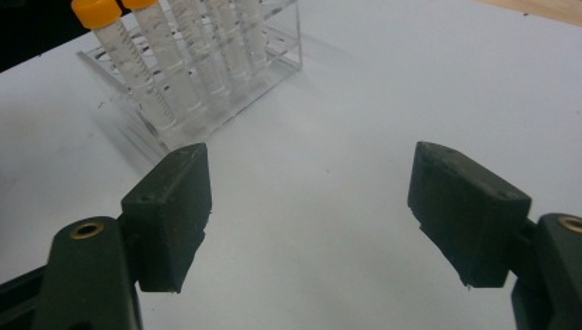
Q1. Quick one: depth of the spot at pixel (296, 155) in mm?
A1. 235 millimeters.

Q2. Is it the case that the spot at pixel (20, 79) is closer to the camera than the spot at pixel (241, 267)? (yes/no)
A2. No.

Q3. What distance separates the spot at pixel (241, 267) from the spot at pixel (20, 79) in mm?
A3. 348 millimeters.

